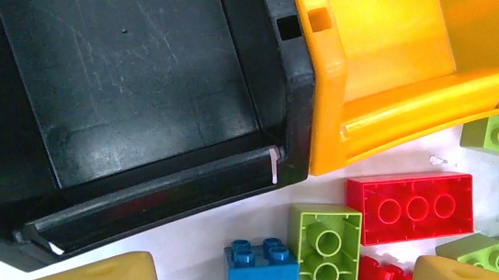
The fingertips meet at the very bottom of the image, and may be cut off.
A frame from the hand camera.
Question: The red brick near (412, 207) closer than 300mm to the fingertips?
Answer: yes

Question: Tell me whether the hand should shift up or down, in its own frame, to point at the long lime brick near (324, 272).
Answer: down

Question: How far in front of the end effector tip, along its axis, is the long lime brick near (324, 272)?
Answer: 64mm

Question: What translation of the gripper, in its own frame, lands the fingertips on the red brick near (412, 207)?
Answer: right by 67mm, then down by 43mm, then forward by 87mm

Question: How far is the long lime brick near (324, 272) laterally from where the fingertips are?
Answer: right by 20mm

